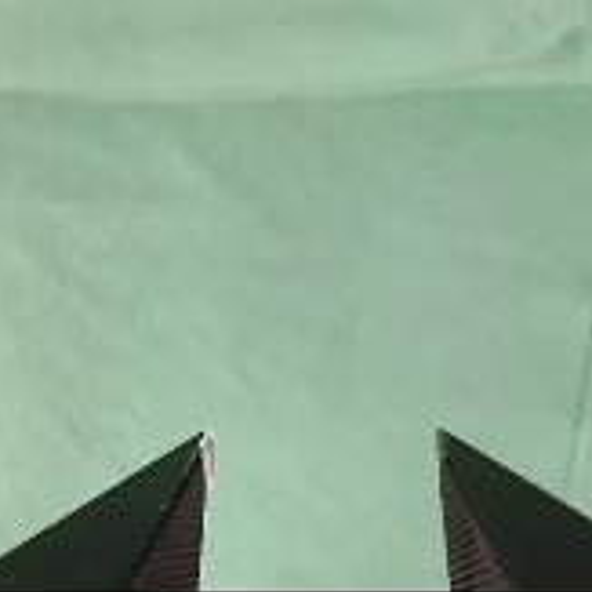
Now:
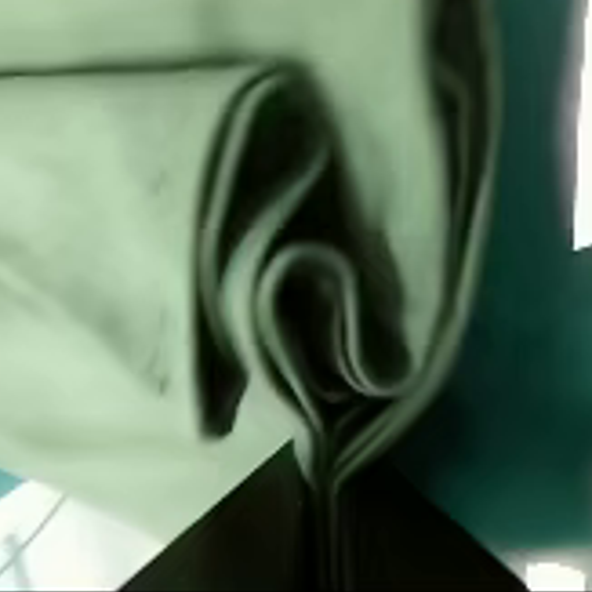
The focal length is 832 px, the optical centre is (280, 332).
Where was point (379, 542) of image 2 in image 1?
on the gripper
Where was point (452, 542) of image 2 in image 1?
on the gripper
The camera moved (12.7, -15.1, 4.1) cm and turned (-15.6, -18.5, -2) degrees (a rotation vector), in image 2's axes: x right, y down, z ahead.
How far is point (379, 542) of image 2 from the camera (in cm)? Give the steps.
Match in image 1: it moves with the camera, so can't triangulate
Depth: about 12.2 cm
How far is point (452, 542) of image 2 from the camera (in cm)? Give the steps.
Match in image 1: it moves with the camera, so can't triangulate
Depth: about 11.9 cm
